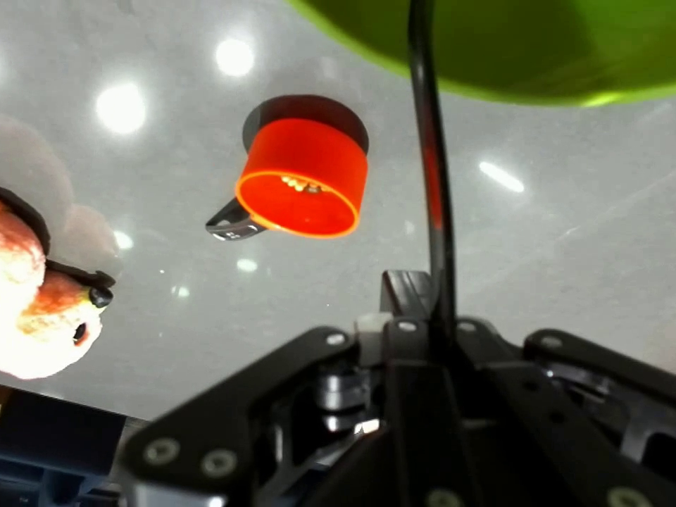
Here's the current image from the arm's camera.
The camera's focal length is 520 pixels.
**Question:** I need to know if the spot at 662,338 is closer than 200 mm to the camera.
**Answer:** No.

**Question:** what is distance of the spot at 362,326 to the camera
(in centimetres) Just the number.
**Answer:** 13.9

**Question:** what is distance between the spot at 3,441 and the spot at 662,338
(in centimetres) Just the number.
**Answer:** 251.1

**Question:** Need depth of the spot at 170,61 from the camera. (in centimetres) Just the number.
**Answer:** 23.5

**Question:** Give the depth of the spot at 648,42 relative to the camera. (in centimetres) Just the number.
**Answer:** 13.7

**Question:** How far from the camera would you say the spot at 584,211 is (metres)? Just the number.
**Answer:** 0.301

